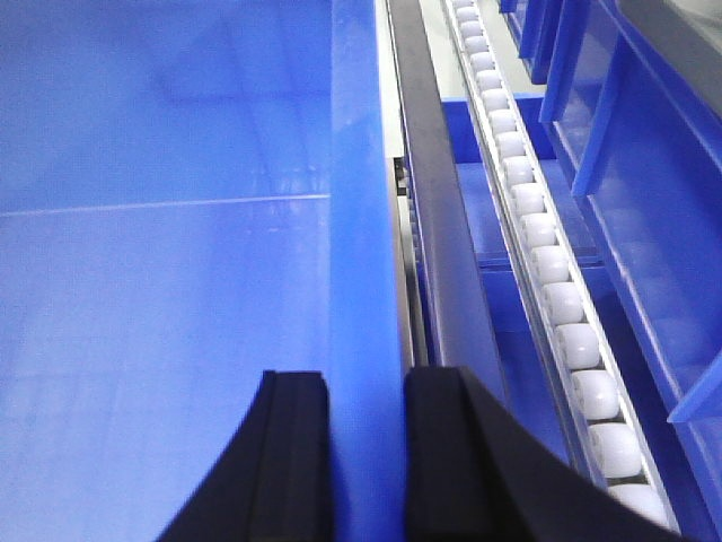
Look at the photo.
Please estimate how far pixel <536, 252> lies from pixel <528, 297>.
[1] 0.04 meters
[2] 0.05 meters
[1] 0.04 meters
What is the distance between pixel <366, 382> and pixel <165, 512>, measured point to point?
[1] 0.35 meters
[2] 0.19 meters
[2] 0.19 meters
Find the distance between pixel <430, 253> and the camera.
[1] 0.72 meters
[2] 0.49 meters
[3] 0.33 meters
[3] 0.33 meters
